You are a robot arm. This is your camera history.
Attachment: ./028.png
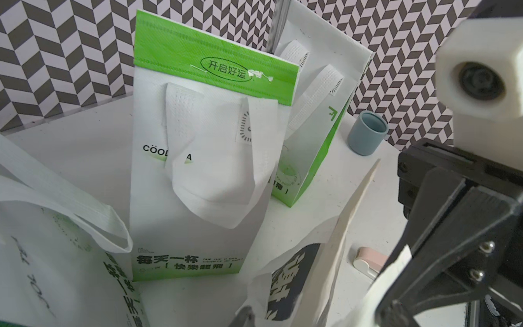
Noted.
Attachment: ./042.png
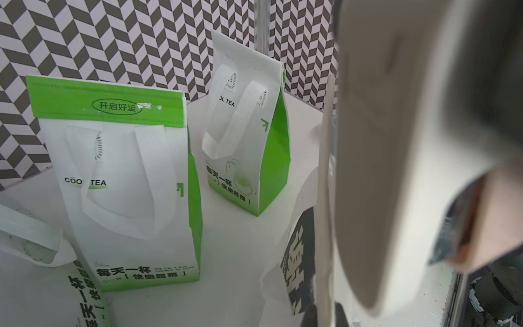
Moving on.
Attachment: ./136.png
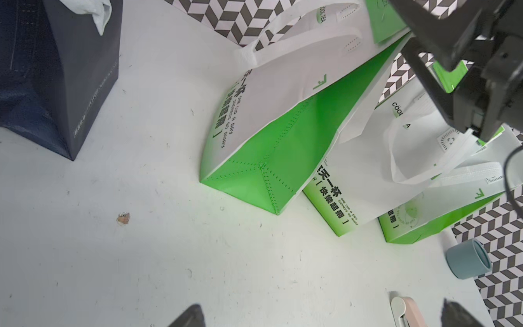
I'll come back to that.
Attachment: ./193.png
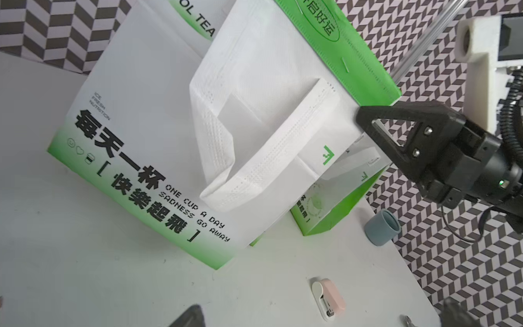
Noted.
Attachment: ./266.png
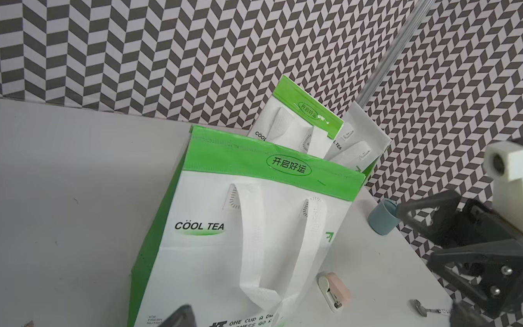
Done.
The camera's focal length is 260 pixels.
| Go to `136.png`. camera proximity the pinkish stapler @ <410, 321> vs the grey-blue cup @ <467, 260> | the pinkish stapler |
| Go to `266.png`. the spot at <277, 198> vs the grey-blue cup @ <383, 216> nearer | the spot at <277, 198> |
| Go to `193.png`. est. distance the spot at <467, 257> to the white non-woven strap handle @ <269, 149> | 72.1 cm |
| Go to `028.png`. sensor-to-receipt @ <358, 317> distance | 10.7 cm |
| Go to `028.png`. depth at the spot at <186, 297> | 33.7 cm |
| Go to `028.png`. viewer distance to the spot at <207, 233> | 28.7 cm |
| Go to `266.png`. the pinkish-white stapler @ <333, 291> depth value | 46.1 cm |
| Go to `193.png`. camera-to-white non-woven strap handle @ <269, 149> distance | 21.8 cm |
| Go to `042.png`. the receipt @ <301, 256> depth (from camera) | 16.2 cm |
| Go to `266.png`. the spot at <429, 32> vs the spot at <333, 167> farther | the spot at <429, 32> |
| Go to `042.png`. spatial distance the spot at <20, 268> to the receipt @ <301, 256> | 29.2 cm |
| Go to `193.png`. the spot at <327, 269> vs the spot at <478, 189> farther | the spot at <327, 269> |
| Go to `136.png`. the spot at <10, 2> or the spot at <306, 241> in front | the spot at <10, 2> |
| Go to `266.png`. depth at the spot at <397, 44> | 78.3 cm |
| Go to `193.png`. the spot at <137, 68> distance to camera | 22.8 cm |
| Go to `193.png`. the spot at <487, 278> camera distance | 57.7 cm |
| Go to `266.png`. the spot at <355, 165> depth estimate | 48.4 cm |
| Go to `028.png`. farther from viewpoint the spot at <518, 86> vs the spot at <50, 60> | the spot at <50, 60> |
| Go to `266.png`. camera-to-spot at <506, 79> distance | 55.8 cm |
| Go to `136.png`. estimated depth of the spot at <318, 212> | 41.6 cm |
